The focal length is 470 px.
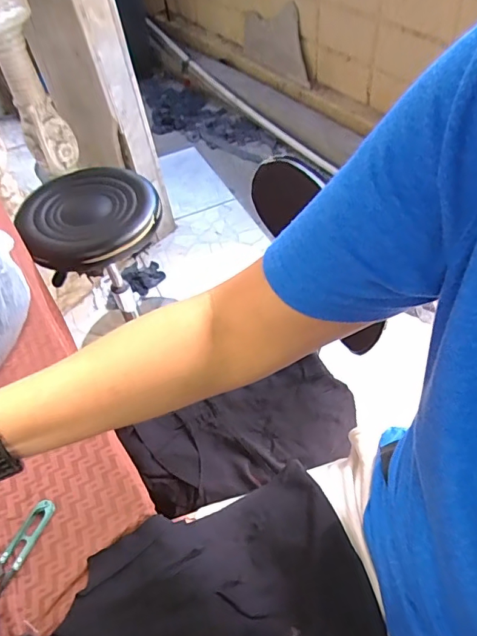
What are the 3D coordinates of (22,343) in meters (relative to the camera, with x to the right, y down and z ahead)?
(-0.282, 0.037, 0.625)

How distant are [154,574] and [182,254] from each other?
1.334 m

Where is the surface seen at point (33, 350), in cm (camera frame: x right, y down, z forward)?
(-26.3, 4.6, 61.6)

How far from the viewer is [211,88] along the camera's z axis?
92.22 inches

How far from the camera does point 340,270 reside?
0.944ft

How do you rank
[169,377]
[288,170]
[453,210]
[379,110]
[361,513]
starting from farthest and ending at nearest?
[379,110], [288,170], [361,513], [169,377], [453,210]

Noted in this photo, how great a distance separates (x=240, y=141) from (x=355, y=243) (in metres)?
1.948

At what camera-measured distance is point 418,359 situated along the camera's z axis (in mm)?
703

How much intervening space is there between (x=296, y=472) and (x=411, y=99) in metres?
0.438

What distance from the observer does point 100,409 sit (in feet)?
1.147

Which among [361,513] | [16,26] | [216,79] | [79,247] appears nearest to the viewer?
[361,513]

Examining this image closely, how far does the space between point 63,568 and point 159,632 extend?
11.5 cm

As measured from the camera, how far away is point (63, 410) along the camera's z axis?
33.9 centimetres

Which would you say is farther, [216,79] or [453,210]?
[216,79]

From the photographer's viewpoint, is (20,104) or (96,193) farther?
(20,104)

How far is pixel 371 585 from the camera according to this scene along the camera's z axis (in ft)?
1.495

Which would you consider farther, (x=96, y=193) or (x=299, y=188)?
(x=96, y=193)

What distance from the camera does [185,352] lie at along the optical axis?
0.354 metres

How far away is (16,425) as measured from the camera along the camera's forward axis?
1.085 ft

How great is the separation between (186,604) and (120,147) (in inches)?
52.72

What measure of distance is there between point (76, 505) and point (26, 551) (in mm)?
61

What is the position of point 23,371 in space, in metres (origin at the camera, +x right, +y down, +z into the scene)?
(-0.269, 0.071, 0.595)

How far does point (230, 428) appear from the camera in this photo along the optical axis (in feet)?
2.185
